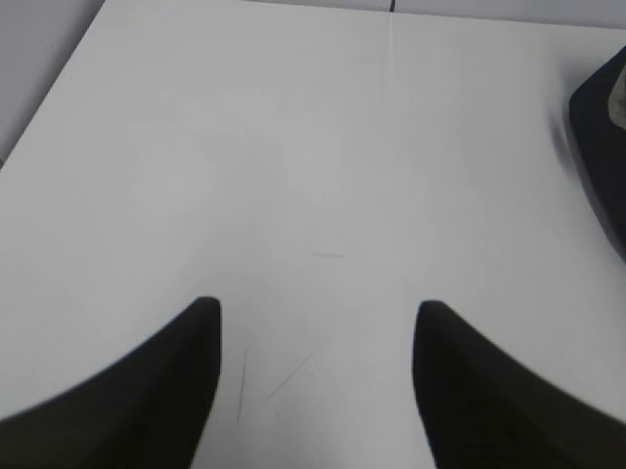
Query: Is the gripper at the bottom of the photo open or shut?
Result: Open
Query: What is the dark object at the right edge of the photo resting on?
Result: The dark object is resting on a white surface.
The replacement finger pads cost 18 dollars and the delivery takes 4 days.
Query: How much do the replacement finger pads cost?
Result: The replacement finger pads cost 18 dollars.
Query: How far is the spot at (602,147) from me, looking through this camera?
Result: Approx. 383 mm
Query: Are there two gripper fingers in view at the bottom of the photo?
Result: Yes, there are two.
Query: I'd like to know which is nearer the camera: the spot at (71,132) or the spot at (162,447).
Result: The spot at (162,447)
